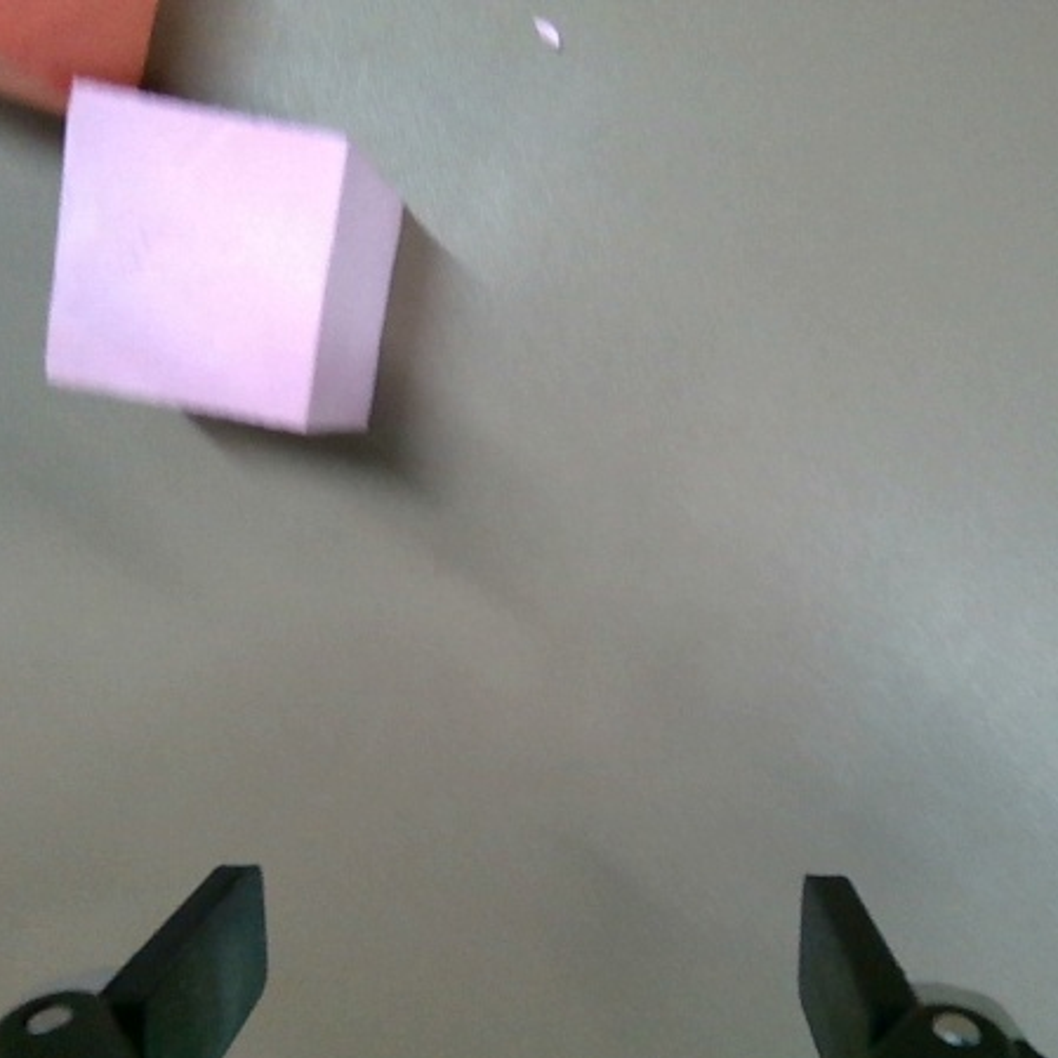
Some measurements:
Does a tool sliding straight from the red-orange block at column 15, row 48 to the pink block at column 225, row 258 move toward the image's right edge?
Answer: yes
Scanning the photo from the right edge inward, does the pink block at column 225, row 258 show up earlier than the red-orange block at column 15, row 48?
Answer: yes
